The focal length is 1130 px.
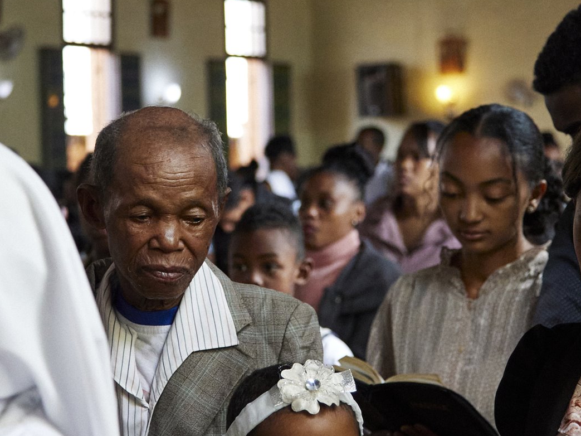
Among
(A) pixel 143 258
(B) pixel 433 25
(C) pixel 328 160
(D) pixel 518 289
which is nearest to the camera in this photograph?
(A) pixel 143 258

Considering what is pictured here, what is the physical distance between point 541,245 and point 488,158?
333 mm

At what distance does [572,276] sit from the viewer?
2.87 meters

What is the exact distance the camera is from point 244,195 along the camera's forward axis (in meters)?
7.75

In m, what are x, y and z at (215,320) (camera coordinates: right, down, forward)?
(-0.17, 0.23, 2.49)

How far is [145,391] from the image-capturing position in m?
2.44

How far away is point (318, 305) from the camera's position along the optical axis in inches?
202

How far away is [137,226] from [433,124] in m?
5.69

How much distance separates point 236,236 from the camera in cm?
447

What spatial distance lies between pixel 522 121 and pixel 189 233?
137cm

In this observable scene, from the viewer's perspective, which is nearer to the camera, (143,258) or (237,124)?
(143,258)

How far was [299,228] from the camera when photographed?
455 cm

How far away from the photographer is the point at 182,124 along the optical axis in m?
2.48

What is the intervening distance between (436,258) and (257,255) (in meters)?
1.74

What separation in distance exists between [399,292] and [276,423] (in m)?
1.22

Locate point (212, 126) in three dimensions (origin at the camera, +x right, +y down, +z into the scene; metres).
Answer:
(-0.18, -0.21, 2.61)

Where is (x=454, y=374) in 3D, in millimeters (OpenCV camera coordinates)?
(466, 446, 3214)

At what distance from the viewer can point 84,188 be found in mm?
2626

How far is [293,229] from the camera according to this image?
4443 millimetres

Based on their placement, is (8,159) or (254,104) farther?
(254,104)

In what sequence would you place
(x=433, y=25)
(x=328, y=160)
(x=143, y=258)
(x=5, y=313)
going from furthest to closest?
1. (x=433, y=25)
2. (x=328, y=160)
3. (x=143, y=258)
4. (x=5, y=313)

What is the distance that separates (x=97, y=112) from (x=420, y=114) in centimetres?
552

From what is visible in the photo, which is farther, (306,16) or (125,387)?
(306,16)
